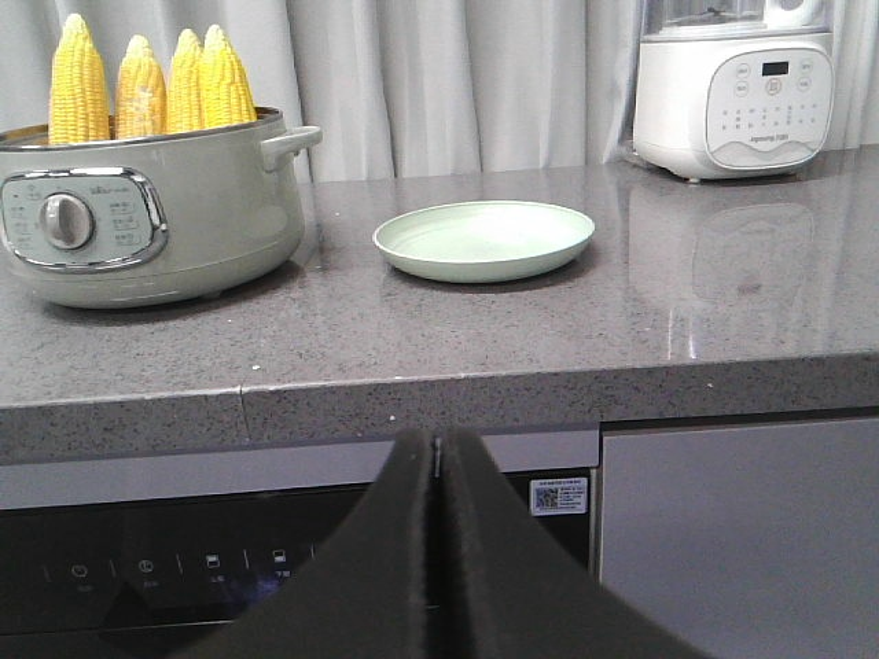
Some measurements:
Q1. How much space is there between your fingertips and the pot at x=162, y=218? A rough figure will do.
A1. 44 cm

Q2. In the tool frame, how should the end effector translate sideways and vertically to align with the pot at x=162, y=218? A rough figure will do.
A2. left by 19 cm / down by 5 cm

